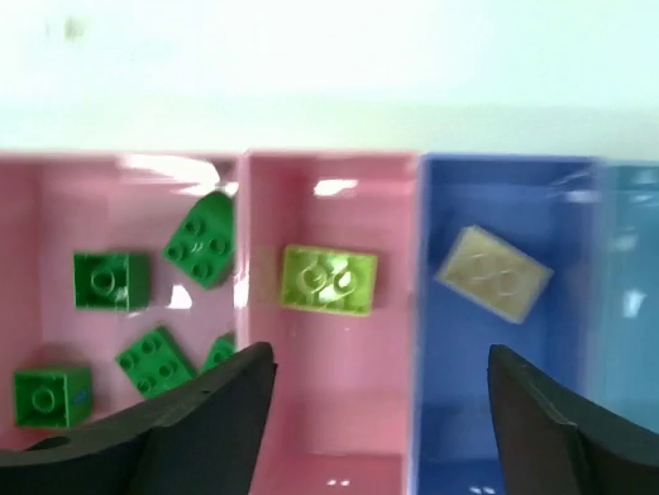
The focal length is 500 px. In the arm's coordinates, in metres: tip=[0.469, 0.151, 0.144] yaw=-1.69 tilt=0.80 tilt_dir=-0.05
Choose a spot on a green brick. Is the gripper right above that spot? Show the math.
Green brick: at (51, 394)
Spot straight below the gripper: (405, 311)
Error right in the picture ≈ -0.193 m
Error up in the picture ≈ -0.045 m
Picture right, in the arm's axes = (cos(yaw), sin(yaw)) = (cos(-1.69), sin(-1.69)) = (-0.119, -0.993)
Picture up, in the arm's axes = (-sin(yaw), cos(yaw)) = (0.993, -0.119)
Move = error right · picture right + error up · picture up = -0.193 · (-0.119, -0.993) + (-0.045) · (0.993, -0.119) = (-0.022, 0.197) m
Target = tip + move = (0.469, 0.151) + (-0.022, 0.197) = (0.447, 0.348) m
Distance to move = √((-0.022)² + 0.197²) = 0.198 m
Lined up (within 0.02 m)? 0.198 ≥ 0.02, so no
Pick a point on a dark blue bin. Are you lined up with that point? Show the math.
Dark blue bin: at (536, 201)
Spot straight below the gripper: (405, 311)
Error right in the picture ≈ 0.070 m
Error up in the picture ≈ 0.061 m
Picture right, in the arm's axes = (cos(yaw), sin(yaw)) = (cos(-1.69), sin(-1.69)) = (-0.119, -0.993)
Picture up, in the arm's axes = (-sin(yaw), cos(yaw)) = (0.993, -0.119)
Move = error right · picture right + error up · picture up = 0.070 · (-0.119, -0.993) + 0.061 · (0.993, -0.119) = (0.052, -0.077) m
Target = tip + move = (0.469, 0.151) + (0.052, -0.077) = (0.521, 0.074) m
Distance to move = √(0.052² + (-0.077)²) = 0.093 m
Lined up (within 0.02 m)? 0.093 ≥ 0.02, so no
